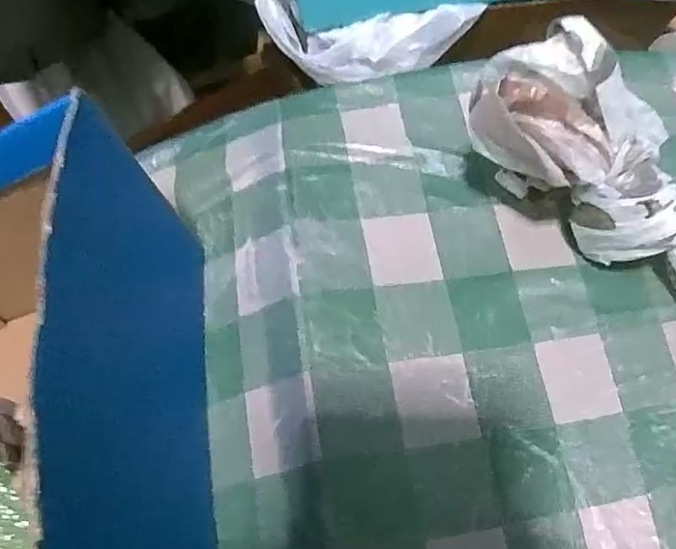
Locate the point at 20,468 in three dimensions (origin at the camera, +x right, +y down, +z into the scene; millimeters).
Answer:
(-134, 71, 211)

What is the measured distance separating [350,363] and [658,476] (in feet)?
0.42

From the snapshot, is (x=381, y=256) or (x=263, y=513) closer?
(x=263, y=513)

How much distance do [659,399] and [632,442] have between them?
23mm

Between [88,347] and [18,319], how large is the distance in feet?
0.57

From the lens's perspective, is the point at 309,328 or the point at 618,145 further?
the point at 309,328

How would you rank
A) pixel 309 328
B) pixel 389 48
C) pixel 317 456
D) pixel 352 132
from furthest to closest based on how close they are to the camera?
pixel 389 48, pixel 352 132, pixel 309 328, pixel 317 456

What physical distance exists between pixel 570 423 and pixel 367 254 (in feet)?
0.36

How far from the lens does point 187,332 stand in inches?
9.30

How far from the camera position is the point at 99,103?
675mm

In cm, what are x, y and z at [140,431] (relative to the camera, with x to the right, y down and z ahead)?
(-6.3, 4.6, 17.4)

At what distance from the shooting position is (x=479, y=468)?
0.20 metres

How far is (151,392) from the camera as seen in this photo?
190mm

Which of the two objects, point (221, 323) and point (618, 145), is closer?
point (618, 145)

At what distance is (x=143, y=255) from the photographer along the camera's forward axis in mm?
211

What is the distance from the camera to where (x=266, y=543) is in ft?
0.65

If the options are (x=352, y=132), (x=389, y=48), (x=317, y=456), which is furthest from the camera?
(x=389, y=48)

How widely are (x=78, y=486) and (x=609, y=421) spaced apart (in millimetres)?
189

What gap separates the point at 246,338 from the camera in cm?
24.5

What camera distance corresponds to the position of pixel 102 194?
7.43 inches

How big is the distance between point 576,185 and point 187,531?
194 mm

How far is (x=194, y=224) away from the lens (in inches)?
11.35

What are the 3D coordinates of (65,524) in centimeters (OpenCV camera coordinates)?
(-6.6, 5.4, 11.9)
